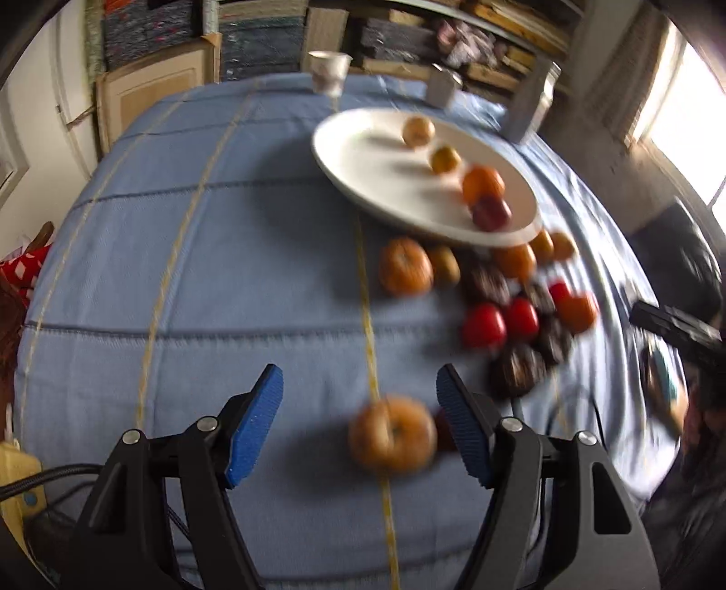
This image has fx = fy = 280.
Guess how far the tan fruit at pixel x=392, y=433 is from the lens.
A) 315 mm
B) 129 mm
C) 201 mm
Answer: B) 129 mm
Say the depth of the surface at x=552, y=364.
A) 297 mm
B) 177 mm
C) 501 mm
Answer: B) 177 mm
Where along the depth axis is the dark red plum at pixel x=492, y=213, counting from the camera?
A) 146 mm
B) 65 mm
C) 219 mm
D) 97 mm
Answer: C) 219 mm
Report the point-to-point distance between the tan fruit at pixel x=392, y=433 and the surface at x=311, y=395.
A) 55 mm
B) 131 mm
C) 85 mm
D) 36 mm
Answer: A) 55 mm
